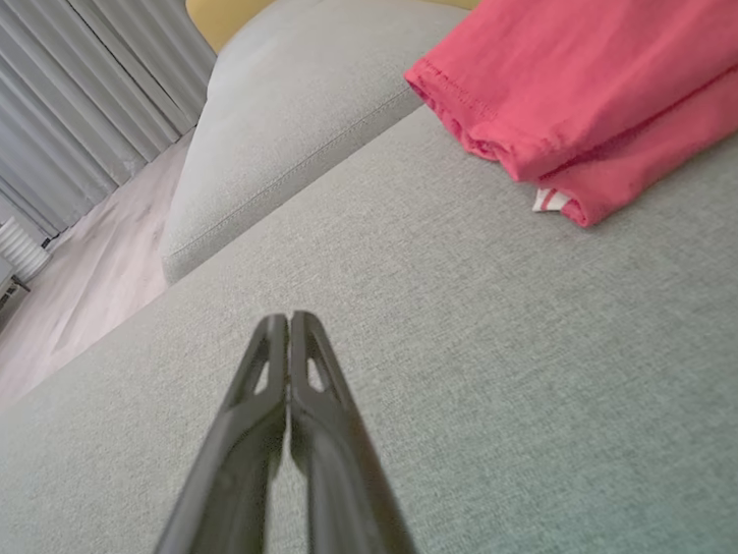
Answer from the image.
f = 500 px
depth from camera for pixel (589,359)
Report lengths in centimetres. ~17.8 centimetres.
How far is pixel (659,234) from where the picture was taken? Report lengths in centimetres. ~20.0 centimetres.
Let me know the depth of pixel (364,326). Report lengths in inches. ~9.4 inches.
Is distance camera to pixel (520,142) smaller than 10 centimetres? No.
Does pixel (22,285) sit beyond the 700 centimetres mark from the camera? No.
